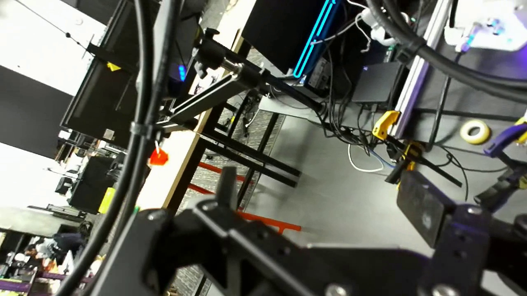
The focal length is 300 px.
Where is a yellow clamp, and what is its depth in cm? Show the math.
Position in the image: (387, 120)
Edges: (377, 137), (392, 110)
Span in pixels = sqrt((392 - 377)^2 + (137 - 110)^2) = 31 px
Physical span: about 7.3 cm
Distance = focal length * physical span / span in pixels = 300 * 7.3 / 31 = 70.6 cm
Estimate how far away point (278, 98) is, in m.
1.29
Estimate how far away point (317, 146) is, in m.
2.65
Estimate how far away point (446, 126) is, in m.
0.66
